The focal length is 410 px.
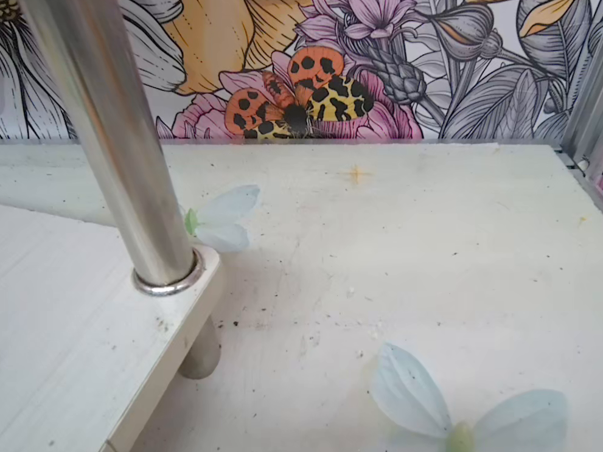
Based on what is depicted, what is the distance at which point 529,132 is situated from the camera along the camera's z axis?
1.454 feet

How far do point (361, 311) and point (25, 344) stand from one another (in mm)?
168

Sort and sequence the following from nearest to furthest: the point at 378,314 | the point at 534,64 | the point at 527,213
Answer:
1. the point at 378,314
2. the point at 527,213
3. the point at 534,64

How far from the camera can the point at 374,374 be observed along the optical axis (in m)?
0.219

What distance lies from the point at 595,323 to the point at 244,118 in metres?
0.365

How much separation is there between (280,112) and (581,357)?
0.346 metres

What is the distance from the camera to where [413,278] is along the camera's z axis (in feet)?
0.896

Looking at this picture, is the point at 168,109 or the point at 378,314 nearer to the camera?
the point at 378,314

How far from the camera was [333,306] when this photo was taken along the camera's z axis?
259mm

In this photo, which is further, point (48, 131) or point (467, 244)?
point (48, 131)

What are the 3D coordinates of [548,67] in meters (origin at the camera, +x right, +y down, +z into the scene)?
(0.253, -0.149, 0.404)

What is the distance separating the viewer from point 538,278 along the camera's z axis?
0.267 metres

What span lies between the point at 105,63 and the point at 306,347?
0.537 feet

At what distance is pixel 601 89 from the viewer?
1.273ft

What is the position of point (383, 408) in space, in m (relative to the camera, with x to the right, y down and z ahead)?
(0.044, 0.091, 0.204)

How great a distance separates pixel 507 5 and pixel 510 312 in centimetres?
27.9

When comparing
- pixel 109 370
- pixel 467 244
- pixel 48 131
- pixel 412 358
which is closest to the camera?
pixel 109 370

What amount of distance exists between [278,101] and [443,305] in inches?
10.82

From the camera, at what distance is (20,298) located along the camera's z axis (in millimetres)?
188

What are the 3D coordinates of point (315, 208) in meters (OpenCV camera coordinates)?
(0.014, -0.011, 0.336)

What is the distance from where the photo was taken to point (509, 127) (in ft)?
1.454

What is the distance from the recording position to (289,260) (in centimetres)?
29.2

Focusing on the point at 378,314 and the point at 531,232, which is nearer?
the point at 378,314
